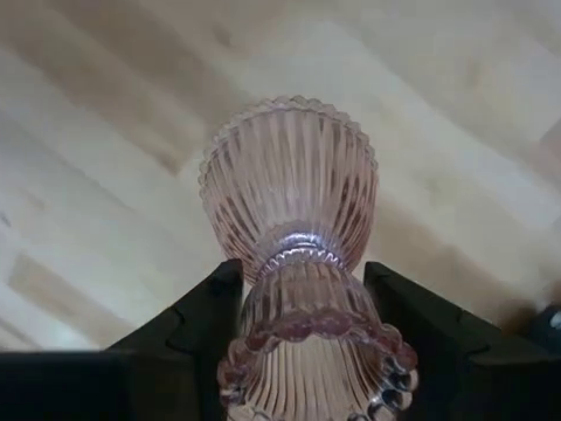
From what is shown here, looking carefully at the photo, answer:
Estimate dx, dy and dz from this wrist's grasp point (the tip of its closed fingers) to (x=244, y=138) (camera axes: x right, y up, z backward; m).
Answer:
(-0.019, 0.044, -0.024)

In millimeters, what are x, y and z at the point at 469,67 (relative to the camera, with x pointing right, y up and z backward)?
(125, 95, -254)

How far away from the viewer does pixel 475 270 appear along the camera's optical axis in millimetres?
294

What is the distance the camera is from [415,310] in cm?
7.5

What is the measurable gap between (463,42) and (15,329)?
434 mm

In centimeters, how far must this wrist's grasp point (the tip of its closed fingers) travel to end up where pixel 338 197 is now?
3.2

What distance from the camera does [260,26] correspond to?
0.256m

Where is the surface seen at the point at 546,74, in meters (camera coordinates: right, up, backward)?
(0.174, 0.089, -0.253)

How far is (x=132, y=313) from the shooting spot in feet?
1.071

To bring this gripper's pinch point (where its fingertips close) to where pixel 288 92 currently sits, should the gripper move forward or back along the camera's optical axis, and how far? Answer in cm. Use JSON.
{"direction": "forward", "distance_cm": 15.7}

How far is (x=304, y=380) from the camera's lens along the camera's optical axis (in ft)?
0.291

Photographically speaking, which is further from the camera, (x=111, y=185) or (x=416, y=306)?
(x=111, y=185)

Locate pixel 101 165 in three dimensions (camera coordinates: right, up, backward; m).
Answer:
(-0.140, 0.035, -0.290)

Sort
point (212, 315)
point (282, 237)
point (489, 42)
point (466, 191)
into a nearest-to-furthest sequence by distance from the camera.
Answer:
point (212, 315) → point (282, 237) → point (489, 42) → point (466, 191)

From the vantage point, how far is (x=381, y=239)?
292mm

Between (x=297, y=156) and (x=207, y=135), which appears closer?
(x=297, y=156)

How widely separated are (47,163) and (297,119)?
0.811 ft

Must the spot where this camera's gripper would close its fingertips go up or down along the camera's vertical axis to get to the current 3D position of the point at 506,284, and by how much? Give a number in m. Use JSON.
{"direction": "down", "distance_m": 0.038}

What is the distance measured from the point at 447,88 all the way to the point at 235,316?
0.238 meters

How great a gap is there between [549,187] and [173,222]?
0.278 meters

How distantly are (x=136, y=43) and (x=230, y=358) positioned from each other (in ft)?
0.839

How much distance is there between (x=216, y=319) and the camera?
70mm

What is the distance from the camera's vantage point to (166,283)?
1.035 feet

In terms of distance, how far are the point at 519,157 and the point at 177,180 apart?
24.7 cm

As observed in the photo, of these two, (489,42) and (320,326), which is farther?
(489,42)

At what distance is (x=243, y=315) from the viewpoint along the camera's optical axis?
0.086m

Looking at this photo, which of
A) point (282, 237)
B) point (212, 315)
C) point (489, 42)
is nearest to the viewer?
point (212, 315)
